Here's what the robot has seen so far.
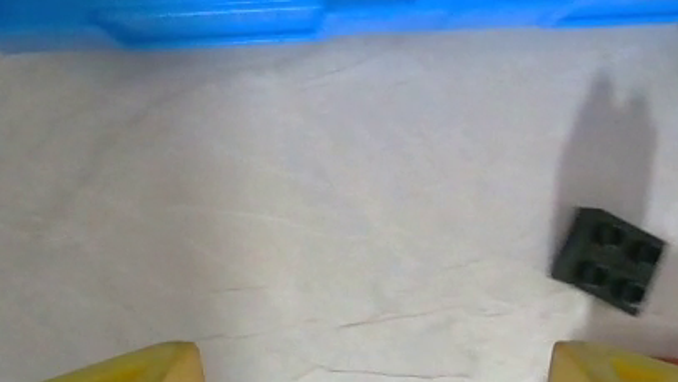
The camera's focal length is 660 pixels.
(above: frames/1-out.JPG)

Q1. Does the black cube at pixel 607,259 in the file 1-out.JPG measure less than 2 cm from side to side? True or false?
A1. False

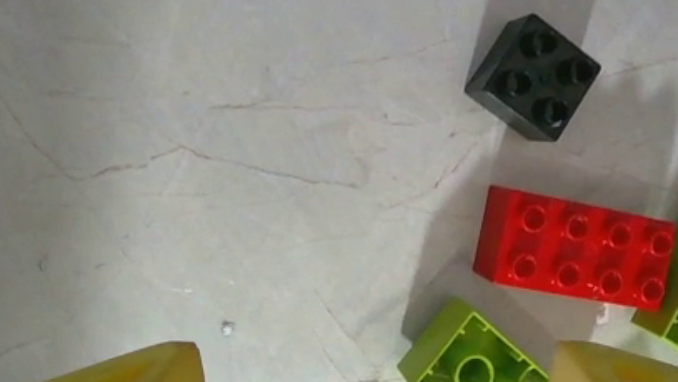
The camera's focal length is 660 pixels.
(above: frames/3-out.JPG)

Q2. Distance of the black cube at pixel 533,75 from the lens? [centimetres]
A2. 21.4 cm

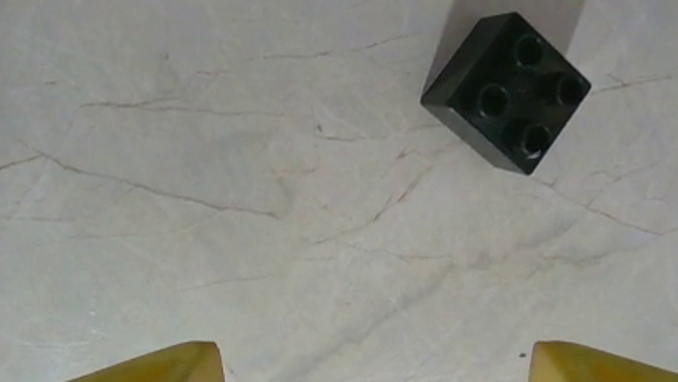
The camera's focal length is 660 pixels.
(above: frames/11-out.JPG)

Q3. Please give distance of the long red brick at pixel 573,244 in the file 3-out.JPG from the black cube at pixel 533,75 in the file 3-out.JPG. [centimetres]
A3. 5.8 cm

